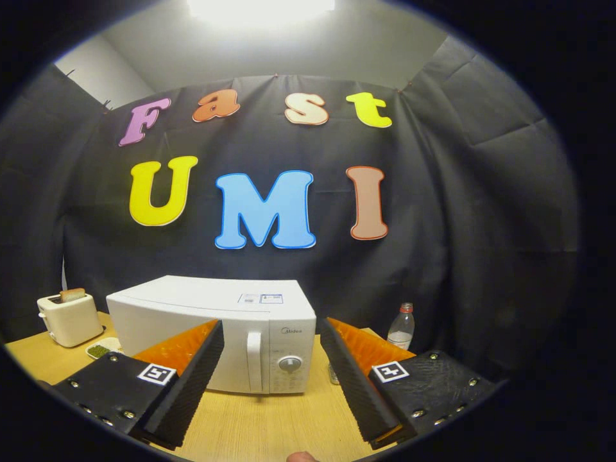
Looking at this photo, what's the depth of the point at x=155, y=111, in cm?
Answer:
68.0 centimeters.
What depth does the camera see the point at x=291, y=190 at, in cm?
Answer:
Approximately 69.5 centimeters.
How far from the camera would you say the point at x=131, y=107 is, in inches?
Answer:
Roughly 25.6 inches.
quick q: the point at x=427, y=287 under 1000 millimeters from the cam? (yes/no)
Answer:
yes
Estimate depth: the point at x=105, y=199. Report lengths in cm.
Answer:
About 57.6 centimeters.
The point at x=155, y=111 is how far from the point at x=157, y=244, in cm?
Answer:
Around 80.0 centimeters, point to point.
